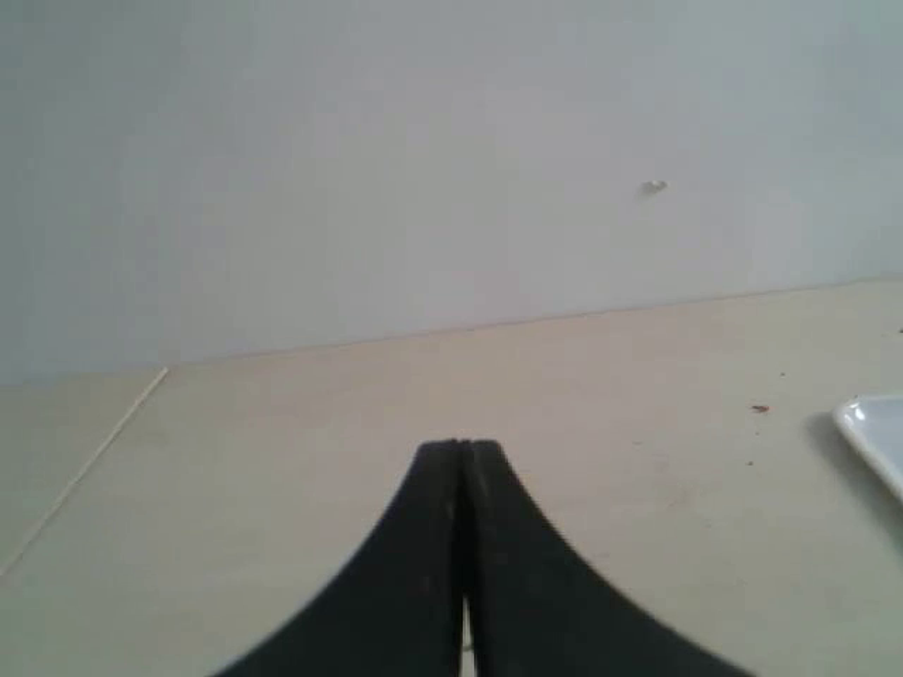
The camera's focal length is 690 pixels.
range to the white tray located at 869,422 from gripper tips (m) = 0.45
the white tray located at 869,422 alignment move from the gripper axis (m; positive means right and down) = (0.28, 0.17)
